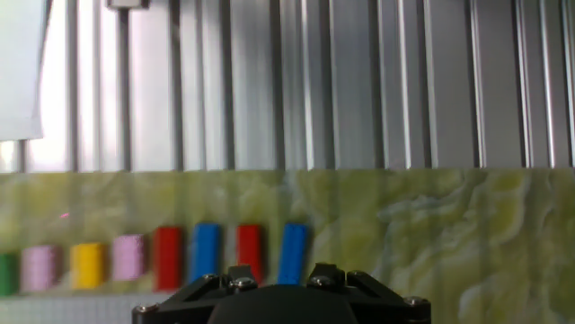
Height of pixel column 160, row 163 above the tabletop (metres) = 0.000
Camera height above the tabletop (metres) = 0.321
